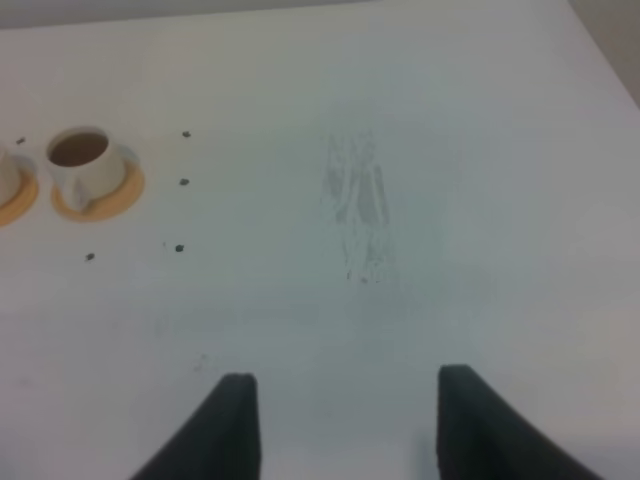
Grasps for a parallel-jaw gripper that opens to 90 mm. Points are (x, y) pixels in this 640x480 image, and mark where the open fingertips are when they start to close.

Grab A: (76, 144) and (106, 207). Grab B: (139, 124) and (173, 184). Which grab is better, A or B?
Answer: A

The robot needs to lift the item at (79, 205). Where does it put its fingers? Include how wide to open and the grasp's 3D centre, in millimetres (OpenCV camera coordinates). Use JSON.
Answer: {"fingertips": [[43, 193], [137, 159]], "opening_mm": 77, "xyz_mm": [-182, -55, 488]}

